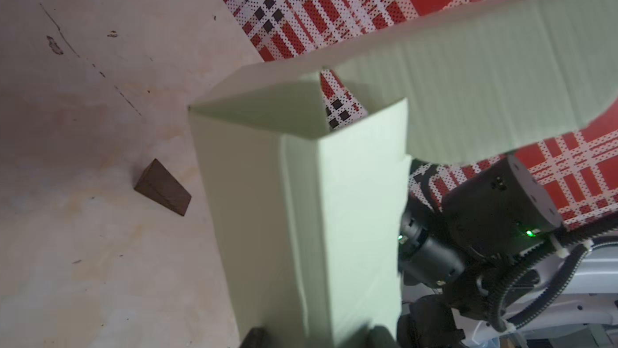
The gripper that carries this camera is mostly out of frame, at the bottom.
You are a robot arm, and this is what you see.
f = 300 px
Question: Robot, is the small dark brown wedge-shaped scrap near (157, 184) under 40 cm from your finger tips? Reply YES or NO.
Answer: YES

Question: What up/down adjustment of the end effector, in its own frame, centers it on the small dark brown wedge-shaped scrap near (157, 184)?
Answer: down: 6.5 cm

